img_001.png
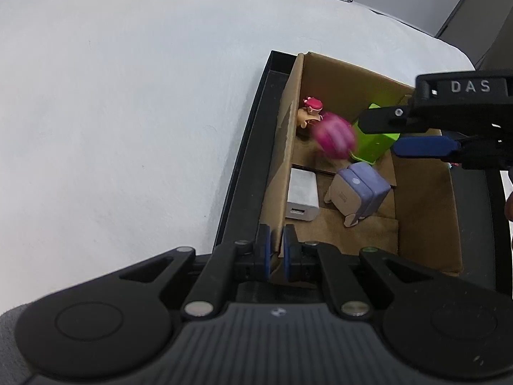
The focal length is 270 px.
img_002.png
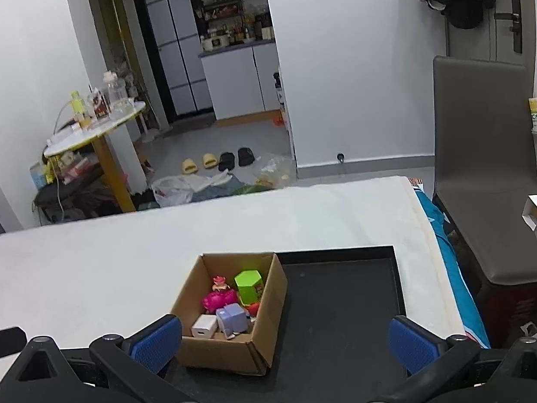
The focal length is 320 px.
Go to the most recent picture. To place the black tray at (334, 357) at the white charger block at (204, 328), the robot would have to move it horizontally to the left in the image.
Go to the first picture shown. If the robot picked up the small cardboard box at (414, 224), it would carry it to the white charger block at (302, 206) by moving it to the left in the frame.
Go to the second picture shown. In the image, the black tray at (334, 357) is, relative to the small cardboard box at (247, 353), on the right.
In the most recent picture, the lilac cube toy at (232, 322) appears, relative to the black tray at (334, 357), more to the left.
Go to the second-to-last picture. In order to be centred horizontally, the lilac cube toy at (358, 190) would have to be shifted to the left.
